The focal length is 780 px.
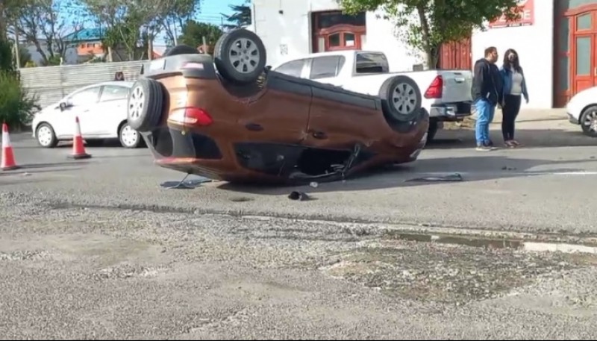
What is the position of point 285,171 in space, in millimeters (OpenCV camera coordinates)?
(-170, 19, 10086)

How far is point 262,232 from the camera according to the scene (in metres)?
7.66

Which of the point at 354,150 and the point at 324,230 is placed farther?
the point at 354,150

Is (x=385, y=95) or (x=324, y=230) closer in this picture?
(x=324, y=230)

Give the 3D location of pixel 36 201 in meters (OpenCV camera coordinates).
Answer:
(-3.38, 0.39, 10.01)

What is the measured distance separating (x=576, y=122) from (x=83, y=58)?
189 feet

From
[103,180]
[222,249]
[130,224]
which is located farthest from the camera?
[103,180]

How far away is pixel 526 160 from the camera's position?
476 inches

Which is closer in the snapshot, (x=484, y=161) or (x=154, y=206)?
(x=154, y=206)

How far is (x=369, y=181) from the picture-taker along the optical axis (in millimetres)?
10609

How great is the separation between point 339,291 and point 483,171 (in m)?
6.02

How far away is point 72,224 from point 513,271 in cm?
469

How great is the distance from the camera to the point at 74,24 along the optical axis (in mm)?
51188

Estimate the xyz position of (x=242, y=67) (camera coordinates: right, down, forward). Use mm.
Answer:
(-663, -1211, 9133)

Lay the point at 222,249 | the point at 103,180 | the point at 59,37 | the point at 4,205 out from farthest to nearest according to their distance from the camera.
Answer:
the point at 59,37 → the point at 103,180 → the point at 4,205 → the point at 222,249

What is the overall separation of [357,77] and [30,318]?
36.3 ft

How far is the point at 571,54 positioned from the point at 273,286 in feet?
63.6

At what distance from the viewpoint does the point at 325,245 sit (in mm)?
7051

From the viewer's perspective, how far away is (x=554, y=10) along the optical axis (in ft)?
74.8

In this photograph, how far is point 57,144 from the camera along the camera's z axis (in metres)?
18.7

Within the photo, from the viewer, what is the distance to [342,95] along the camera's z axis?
33.4 feet

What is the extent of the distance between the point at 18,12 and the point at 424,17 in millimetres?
35364

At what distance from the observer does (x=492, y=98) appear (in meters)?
13.4
